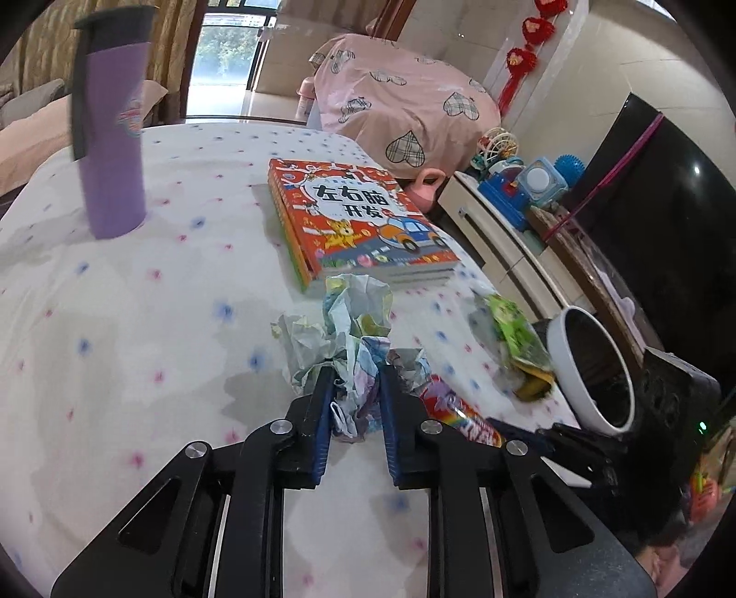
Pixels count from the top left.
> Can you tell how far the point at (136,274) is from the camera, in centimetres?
16.7 cm
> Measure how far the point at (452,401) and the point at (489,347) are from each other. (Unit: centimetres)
11.8 cm
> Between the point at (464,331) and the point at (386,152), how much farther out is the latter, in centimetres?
94.1 cm
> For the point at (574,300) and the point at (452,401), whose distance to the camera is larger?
the point at (574,300)
